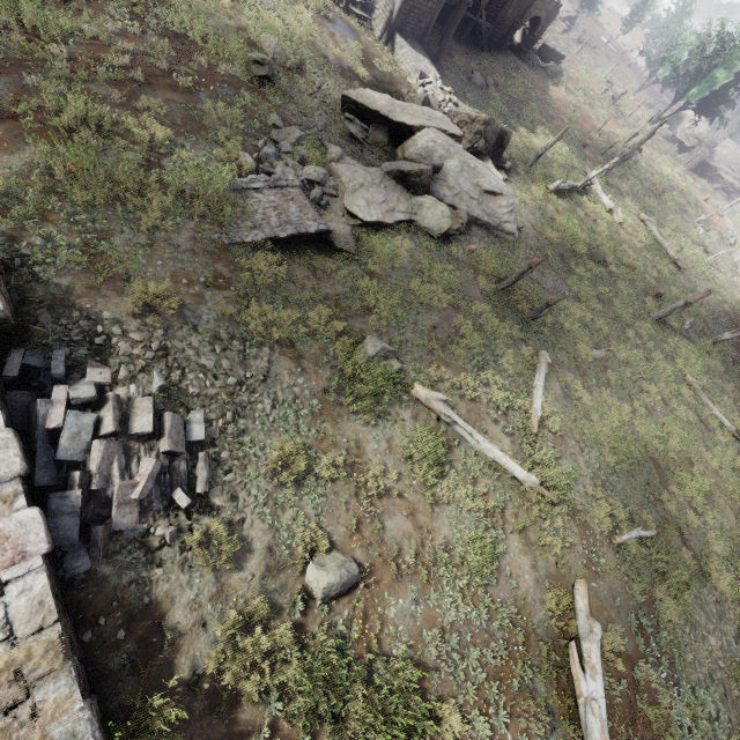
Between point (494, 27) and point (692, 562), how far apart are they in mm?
40233

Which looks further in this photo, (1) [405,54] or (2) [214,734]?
(1) [405,54]

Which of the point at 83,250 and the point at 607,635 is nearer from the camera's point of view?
the point at 83,250

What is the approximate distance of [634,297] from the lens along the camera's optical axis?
22375 millimetres

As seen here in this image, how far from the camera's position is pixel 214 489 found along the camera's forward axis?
6.74 meters

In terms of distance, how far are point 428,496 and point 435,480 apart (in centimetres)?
44

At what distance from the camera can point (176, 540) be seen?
6043mm

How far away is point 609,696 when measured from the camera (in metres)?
7.94

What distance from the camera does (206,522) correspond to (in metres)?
6.45

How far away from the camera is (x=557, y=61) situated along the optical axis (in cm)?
4362

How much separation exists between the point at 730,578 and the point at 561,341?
33.1ft

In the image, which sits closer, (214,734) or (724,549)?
(214,734)

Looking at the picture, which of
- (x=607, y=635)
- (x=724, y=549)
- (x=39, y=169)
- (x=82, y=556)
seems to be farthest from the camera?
(x=724, y=549)

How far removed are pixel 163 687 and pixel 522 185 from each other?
26.7 m

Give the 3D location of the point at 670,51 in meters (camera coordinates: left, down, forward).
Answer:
(-43.99, -46.71, 54.25)

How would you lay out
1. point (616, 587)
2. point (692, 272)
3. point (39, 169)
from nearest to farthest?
point (39, 169) → point (616, 587) → point (692, 272)

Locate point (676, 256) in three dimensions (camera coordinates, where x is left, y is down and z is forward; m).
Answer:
(-25.12, -9.32, 30.28)

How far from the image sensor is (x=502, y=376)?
12.1 m

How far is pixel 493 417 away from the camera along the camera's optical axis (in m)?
10.6

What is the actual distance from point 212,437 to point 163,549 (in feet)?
6.57

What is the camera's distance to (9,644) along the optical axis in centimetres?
415

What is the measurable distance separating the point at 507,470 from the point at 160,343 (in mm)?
8870

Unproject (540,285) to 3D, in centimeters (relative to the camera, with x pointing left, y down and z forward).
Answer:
(-781, -389, 1694)
